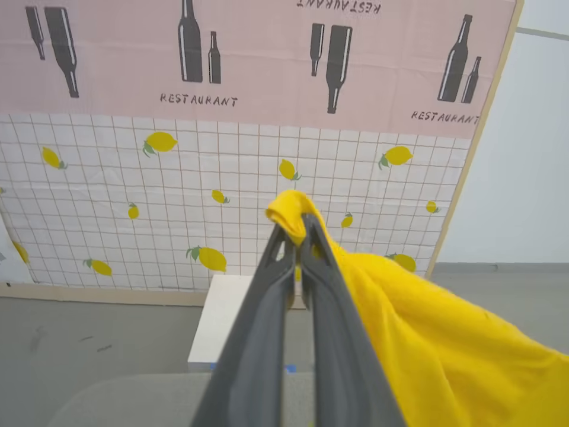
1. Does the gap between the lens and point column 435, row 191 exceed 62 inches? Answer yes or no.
No.
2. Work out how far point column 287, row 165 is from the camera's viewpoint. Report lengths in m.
0.734 meters.
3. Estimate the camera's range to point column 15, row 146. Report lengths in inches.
26.9 inches.
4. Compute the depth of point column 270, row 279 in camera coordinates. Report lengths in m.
0.077 meters.
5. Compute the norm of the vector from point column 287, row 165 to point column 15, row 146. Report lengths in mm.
671 millimeters.
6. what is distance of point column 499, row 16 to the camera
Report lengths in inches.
23.0 inches.
